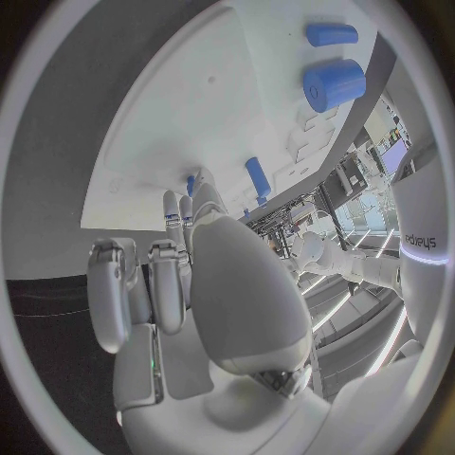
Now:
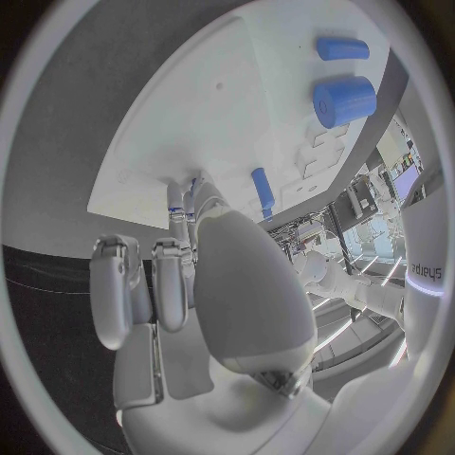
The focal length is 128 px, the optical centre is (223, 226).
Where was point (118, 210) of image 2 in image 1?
[112, 221]
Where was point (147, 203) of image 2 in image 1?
[142, 208]
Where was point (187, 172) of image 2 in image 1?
[183, 170]
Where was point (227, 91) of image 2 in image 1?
[220, 84]
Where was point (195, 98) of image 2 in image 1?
[188, 93]
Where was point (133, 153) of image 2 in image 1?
[124, 159]
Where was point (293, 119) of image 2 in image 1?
[284, 106]
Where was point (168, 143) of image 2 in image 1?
[160, 144]
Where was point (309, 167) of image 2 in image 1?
[301, 151]
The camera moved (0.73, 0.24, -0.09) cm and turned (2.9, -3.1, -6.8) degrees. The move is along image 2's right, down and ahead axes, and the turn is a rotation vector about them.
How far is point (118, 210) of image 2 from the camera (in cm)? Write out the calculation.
Same point in image 1: (112, 221)
Lens distortion: too large to triangulate
Depth: about 14.2 cm
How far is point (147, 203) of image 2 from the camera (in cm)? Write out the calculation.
Same point in image 1: (142, 208)
Lens distortion: too large to triangulate
Depth: about 15.1 cm
